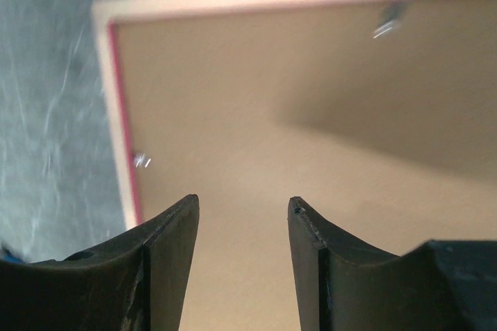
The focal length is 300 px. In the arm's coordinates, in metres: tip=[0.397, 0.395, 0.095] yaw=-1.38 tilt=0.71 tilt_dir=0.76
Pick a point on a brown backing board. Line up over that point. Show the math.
Brown backing board: pixel (284, 107)
Going straight down, the gripper lands at: (286, 166)
Error right in the image ≈ -0.002 m
Error up in the image ≈ 0.040 m
Image right, in the arm's axes = (cos(yaw), sin(yaw)) = (cos(-1.38), sin(-1.38)) = (0.190, -0.982)
Image up, in the arm's axes = (-sin(yaw), cos(yaw)) = (0.982, 0.190)
Move = error right * image right + error up * image up = -0.002 * (0.190, -0.982) + 0.040 * (0.982, 0.190) = (0.039, 0.010) m
Target = tip + move = (0.397, 0.395) + (0.039, 0.010) = (0.436, 0.405) m
Length of the move = sqrt(0.039^2 + 0.010^2) = 0.040 m
Lined up to begin with (within 0.02 m)? 0.040 >= 0.02, so no
